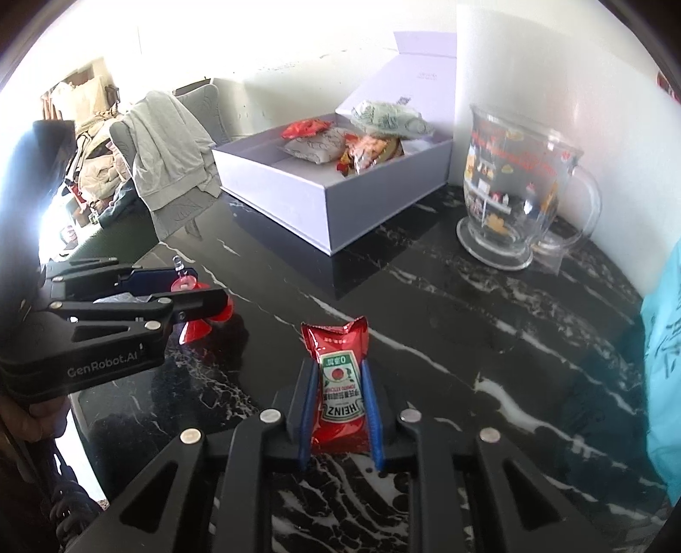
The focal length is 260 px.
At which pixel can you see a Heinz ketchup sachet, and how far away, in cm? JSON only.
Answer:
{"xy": [338, 385], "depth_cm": 10.8}

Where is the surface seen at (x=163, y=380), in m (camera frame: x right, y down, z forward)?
(-0.119, 0.068, 0.138)

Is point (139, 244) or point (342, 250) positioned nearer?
point (342, 250)

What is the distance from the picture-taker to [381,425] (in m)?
0.068

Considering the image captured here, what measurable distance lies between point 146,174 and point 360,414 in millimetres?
840

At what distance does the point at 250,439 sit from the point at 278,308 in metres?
0.121

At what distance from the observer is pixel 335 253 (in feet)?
0.699

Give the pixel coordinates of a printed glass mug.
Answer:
[512, 192]

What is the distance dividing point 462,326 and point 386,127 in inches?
8.19

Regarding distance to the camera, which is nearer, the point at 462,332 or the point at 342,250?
the point at 462,332

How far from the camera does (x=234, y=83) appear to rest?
77.3 centimetres

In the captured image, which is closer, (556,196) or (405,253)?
(556,196)

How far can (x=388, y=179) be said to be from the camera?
0.698ft

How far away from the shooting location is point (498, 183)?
149 millimetres

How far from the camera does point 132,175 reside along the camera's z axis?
1.918ft

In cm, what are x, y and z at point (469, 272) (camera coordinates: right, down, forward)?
(10.1, -0.4, 19.1)

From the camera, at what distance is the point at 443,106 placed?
0.295 m

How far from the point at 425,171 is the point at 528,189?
130 millimetres

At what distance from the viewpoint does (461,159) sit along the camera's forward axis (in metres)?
0.271
